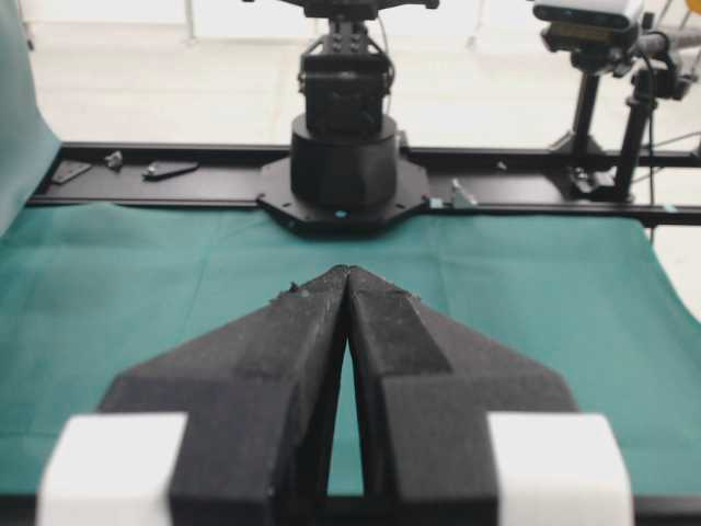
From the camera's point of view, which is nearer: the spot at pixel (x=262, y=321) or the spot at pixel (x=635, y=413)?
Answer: The spot at pixel (x=262, y=321)
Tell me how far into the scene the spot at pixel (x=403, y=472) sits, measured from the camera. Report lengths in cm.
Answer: About 5.0 cm
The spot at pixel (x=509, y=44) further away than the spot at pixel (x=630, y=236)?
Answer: Yes
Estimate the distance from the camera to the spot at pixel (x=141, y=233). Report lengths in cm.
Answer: About 68.9 cm
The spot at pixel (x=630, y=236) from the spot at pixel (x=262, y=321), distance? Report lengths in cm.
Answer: About 71.2 cm
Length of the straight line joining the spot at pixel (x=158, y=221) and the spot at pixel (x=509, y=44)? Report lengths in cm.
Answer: About 319.2 cm
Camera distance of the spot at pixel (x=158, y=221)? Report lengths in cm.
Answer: About 71.0 cm
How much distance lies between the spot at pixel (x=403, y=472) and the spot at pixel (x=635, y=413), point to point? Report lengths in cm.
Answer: About 52.4 cm
